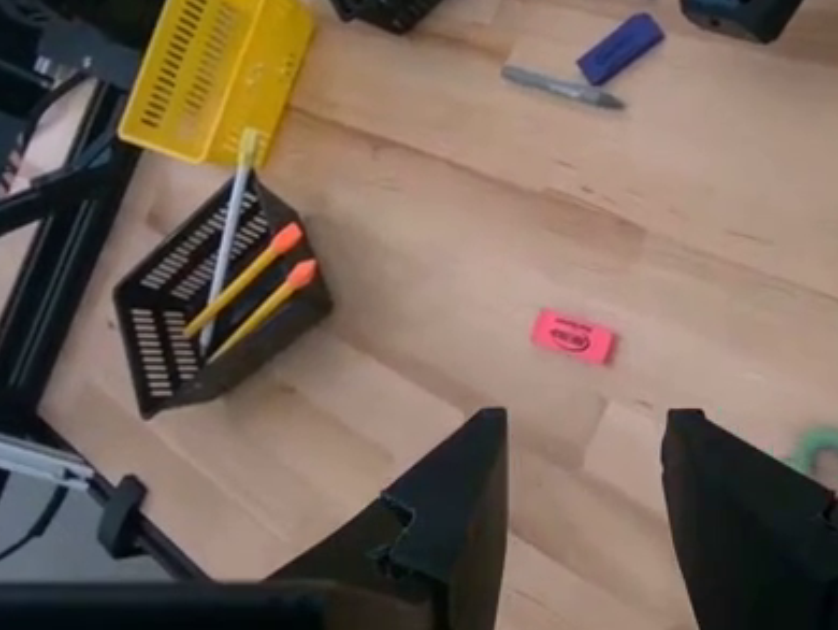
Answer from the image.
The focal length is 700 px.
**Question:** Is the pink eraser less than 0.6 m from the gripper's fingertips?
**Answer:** yes

